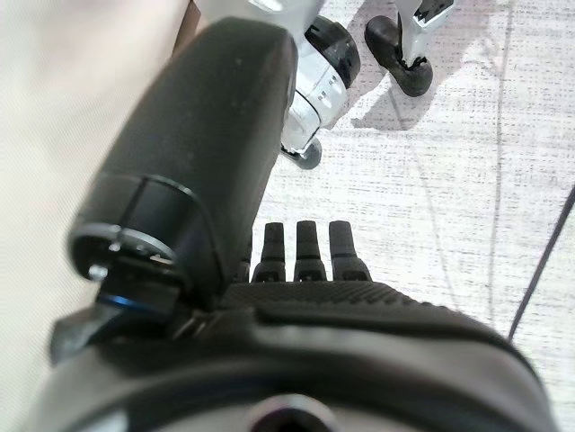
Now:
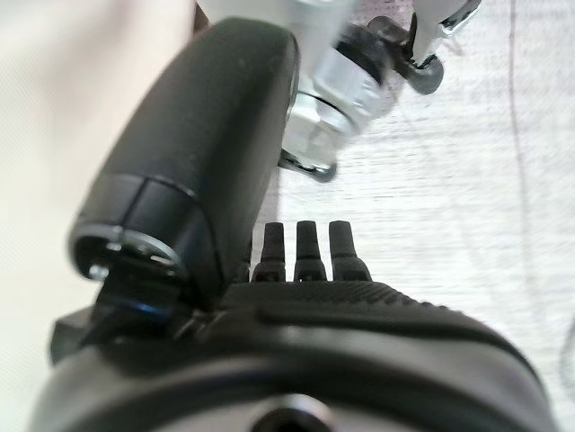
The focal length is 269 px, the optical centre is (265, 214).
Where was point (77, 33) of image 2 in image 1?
out of view
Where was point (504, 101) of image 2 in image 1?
[487, 111]
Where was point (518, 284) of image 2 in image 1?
[476, 289]
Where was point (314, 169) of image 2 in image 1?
[298, 155]
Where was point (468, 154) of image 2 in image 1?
[445, 158]
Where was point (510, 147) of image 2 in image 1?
[487, 156]
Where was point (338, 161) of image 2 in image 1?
[321, 151]
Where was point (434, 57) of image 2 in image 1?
[424, 60]
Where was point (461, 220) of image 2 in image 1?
[430, 220]
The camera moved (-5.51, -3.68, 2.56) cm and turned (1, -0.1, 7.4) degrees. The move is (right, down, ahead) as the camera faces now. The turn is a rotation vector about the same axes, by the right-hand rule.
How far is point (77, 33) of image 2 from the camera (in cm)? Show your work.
Match in image 1: out of view, so can't triangulate
Estimated depth ~ 23.3 cm
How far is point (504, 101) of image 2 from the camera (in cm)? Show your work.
Match in image 1: (487, 111)
Lens distortion: small
With the camera's turn undone = (487, 111) rotated by (-1, 0.1, -7.4) degrees = (471, 89)
Parallax in x = 471 - 504 = -33 px
Pixels from centre = 471 - 265 = 206 px
Depth = (focal length * move right - pixels from centre * move ahead) / parallax = (269 * (-5.51) - 206 * 2.56) / (-33) = (-1482.19 - 527.36) / (-33) = -2009.55 / (-33) = 60.9 cm
